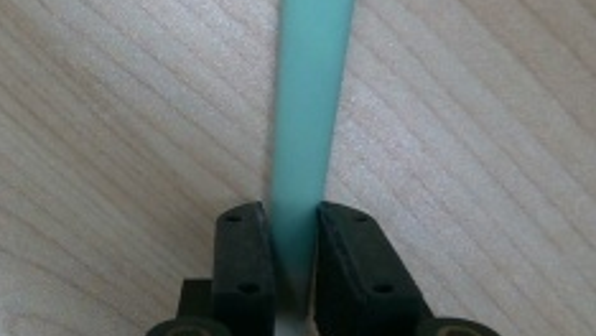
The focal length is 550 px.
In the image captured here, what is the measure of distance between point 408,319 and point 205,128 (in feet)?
0.180

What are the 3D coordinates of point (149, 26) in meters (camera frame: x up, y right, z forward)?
(0.027, -0.029, 0.106)

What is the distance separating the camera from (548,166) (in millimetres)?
116

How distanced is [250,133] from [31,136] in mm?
43

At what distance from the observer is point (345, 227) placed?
0.288 feet

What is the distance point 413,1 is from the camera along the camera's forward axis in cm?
11.1

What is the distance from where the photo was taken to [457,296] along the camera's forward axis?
0.115 m

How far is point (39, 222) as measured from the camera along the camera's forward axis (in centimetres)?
10.4

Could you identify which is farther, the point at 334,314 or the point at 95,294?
the point at 95,294

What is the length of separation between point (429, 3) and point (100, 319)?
0.090 meters

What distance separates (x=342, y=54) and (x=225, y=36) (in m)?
0.023

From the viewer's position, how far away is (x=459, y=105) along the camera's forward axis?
11.3 centimetres

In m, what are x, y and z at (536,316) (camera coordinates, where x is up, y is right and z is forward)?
(-0.031, 0.049, 0.118)

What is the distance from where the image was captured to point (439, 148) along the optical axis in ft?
0.372

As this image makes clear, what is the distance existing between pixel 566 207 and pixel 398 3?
0.053 metres

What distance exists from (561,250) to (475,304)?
0.067 ft

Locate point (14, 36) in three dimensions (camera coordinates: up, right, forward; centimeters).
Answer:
(2.5, -5.4, 10.2)

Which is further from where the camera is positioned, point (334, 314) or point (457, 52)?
point (457, 52)

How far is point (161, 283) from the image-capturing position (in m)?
0.108

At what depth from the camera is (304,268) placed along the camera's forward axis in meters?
0.095

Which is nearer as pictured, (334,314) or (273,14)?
(334,314)
